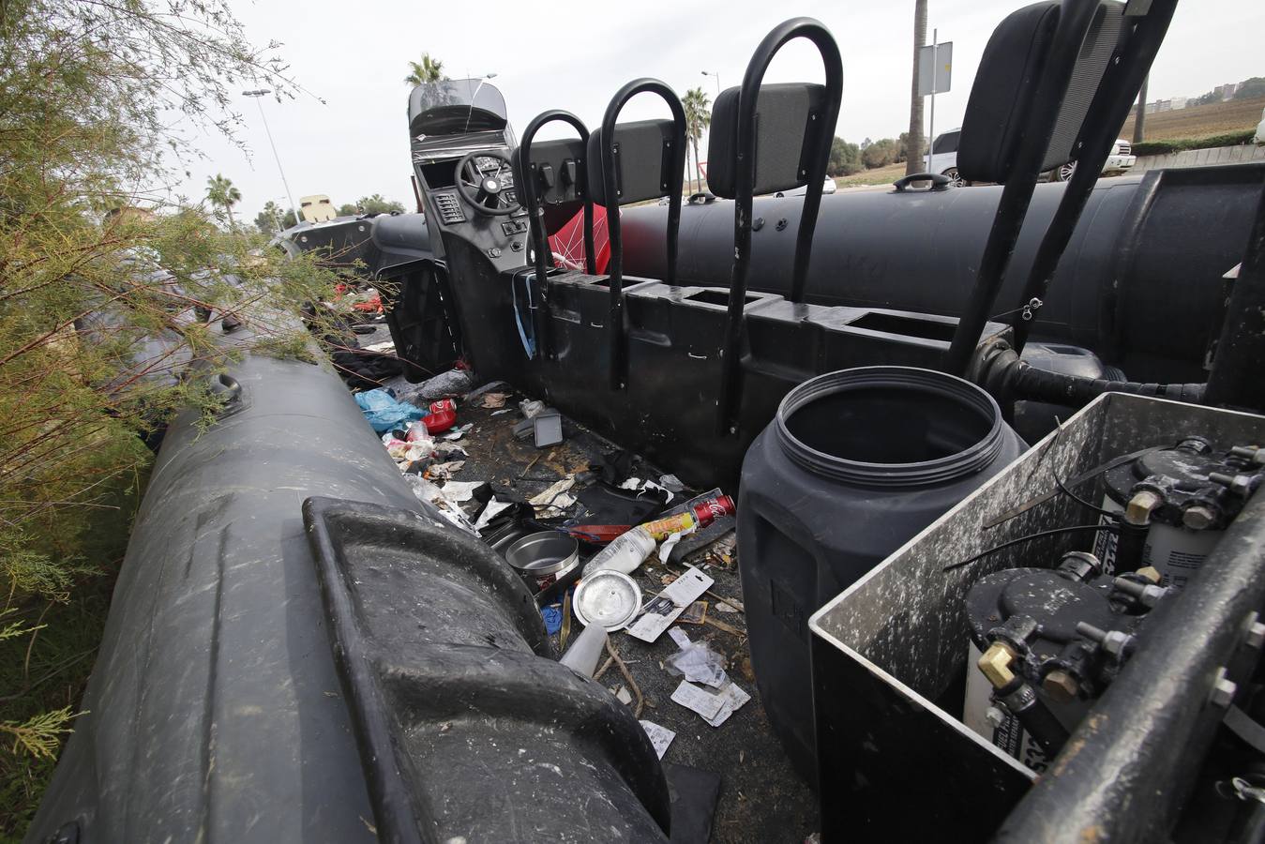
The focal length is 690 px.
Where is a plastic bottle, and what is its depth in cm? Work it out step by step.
Position in the image: (624, 551)
Endpoints: (584, 572), (653, 536)
Size in the image = sqrt((653 - 584)**2 + (572 - 536)**2) = 78 px
Physical size ~ 21.1 cm
Depth = focal length * physical size / size in the image = 690 * 21.1 / 78 = 186.7 cm
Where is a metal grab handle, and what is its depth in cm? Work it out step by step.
Position in the image: (746, 188)
Endpoints: (724, 431), (807, 18)
Size in the image = sqrt((807 - 724)**2 + (431 - 18)**2) = 421 px
Physical size ~ 95.7 cm
Depth = focal length * physical size / size in the image = 690 * 95.7 / 421 = 156.8 cm
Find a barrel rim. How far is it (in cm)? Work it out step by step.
Position in the image: (891, 470)
Endpoints: (775, 422), (1004, 429)
Size in the image = sqrt((1004 - 775)**2 + (429 - 422)**2) = 229 px
Physical size ~ 35.6 cm
Depth = focal length * physical size / size in the image = 690 * 35.6 / 229 = 107.3 cm
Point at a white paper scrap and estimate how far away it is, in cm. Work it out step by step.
Position in the image: (670, 605)
Endpoints: (634, 637), (705, 575)
Size in the image = sqrt((705 - 634)**2 + (637 - 575)**2) = 94 px
Physical size ~ 23.9 cm
Depth = focal length * physical size / size in the image = 690 * 23.9 / 94 = 175.4 cm
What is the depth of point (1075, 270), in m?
1.904
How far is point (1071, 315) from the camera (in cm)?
193.5
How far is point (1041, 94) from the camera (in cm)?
105.7
